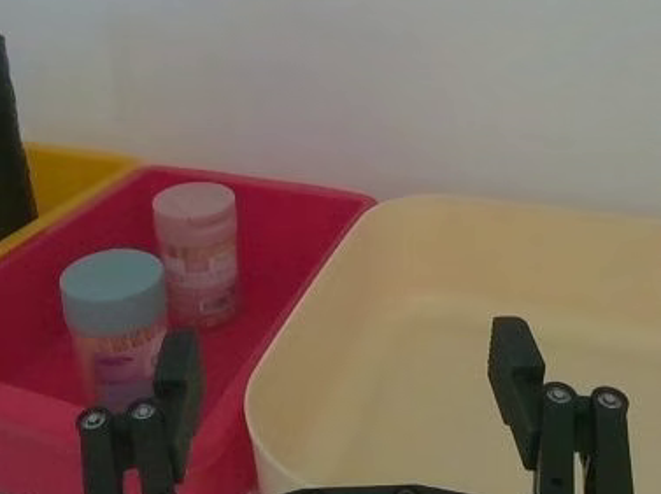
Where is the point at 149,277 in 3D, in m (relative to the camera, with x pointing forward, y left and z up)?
(0.331, 0.087, -0.014)

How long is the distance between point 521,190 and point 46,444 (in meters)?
0.333

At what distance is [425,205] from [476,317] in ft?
0.258

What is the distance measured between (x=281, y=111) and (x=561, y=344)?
248mm

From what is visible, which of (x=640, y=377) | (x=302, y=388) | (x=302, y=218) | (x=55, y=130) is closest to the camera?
(x=302, y=388)

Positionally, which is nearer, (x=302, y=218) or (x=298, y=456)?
(x=298, y=456)

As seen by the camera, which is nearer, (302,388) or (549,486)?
(549,486)

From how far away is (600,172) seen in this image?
44.7 centimetres

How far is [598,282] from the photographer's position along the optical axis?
1.391 ft

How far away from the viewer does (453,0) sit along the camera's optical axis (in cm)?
42.5

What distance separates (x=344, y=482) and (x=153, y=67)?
0.337m

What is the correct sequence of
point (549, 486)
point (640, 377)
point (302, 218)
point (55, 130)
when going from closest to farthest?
point (549, 486) → point (640, 377) → point (302, 218) → point (55, 130)

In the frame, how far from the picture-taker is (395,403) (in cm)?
38.1

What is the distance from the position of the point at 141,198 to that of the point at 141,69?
0.115 m

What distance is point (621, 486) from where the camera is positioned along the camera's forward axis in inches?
5.33

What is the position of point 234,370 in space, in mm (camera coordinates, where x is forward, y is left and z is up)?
(401, 55, -70)

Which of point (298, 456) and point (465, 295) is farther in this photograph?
point (465, 295)

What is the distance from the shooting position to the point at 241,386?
0.287 m

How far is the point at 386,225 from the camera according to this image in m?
0.427

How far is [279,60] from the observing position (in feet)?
1.576

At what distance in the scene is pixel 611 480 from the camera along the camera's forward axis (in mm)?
136

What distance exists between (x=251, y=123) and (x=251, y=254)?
0.104m

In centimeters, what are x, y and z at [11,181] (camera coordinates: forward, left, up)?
(45.1, 21.2, 4.4)
